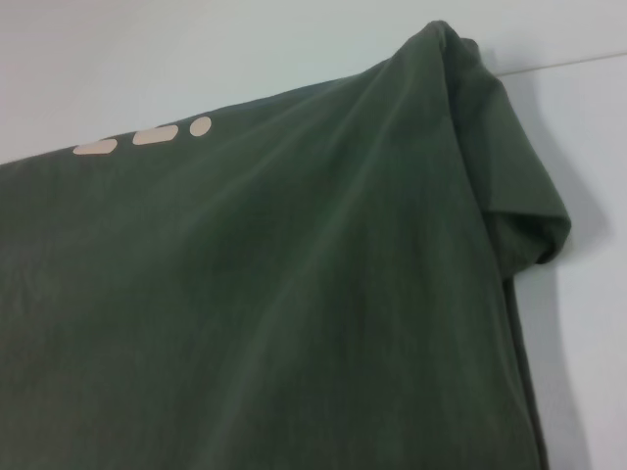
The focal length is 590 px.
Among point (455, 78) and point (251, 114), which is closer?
point (455, 78)

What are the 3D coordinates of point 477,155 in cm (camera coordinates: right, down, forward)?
(6.7, -3.5, 25.1)

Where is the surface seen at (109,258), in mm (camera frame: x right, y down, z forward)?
(-105, 11, 299)

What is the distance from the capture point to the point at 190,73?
0.41m

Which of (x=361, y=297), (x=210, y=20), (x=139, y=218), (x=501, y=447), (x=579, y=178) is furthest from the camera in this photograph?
(x=210, y=20)

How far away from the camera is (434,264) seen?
221 millimetres

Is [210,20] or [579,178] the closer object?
[579,178]

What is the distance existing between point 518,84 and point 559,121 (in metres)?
0.03

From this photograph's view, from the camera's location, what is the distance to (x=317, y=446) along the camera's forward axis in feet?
0.64

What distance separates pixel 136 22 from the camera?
0.48 metres

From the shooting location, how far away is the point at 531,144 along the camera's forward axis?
0.899 ft

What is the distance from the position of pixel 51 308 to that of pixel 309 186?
0.449 ft

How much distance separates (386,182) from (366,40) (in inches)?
6.14

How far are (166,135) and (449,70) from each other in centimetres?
17.5

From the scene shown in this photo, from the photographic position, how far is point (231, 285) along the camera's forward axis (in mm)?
252

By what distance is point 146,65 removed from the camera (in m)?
0.44

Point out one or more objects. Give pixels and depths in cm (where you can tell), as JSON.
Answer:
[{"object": "curled sleeve", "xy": [528, 221], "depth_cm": 23.0}, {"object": "shirt", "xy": [274, 313]}]

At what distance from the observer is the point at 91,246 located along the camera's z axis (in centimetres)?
31.5
